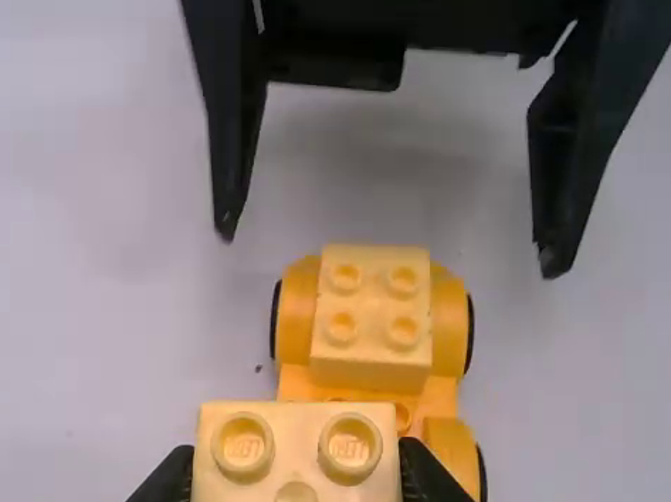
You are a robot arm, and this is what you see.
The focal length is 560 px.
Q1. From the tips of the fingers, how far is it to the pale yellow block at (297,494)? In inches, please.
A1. 0.5 inches

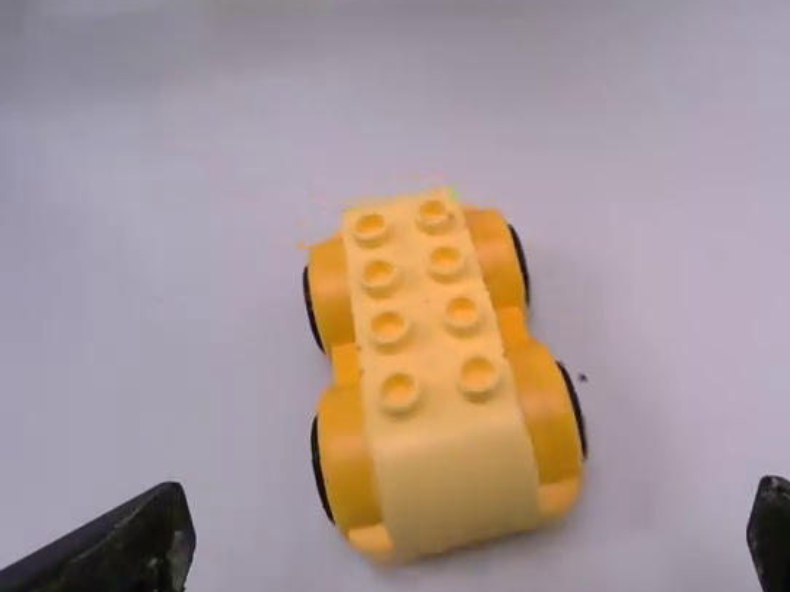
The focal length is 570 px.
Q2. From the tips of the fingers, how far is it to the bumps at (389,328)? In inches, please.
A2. 1.9 inches

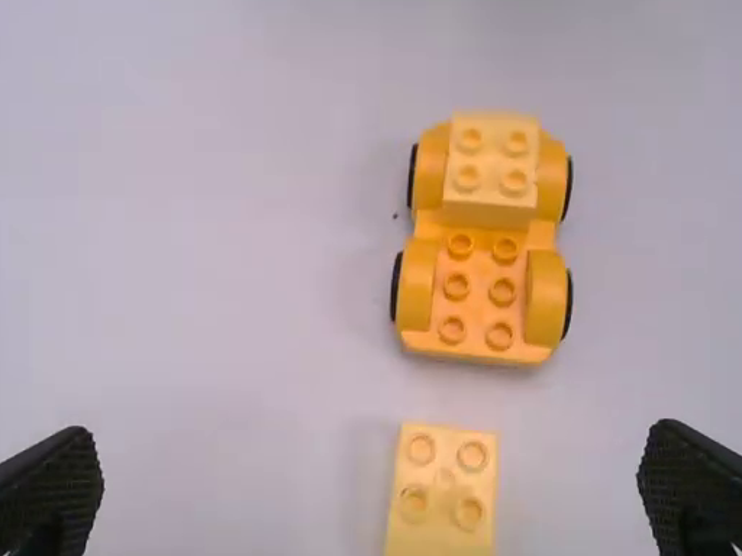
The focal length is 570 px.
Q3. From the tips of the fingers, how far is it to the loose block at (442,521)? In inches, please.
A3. 3.6 inches

